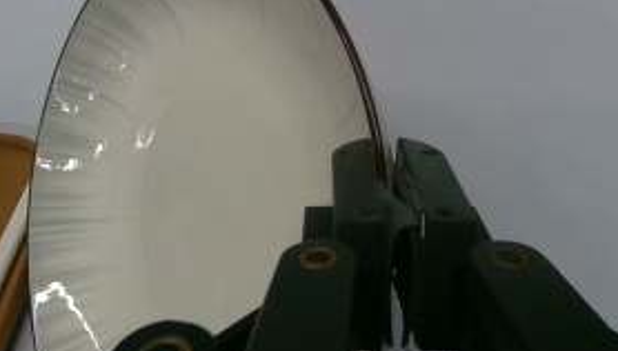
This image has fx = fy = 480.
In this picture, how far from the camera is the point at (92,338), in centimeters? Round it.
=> Approximately 19 centimeters
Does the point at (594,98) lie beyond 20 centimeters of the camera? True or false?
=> False
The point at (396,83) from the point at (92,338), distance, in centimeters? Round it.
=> Approximately 16 centimeters
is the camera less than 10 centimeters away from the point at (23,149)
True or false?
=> False
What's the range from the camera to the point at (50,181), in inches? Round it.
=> Approximately 8 inches
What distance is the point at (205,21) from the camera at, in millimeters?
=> Approximately 178 millimeters
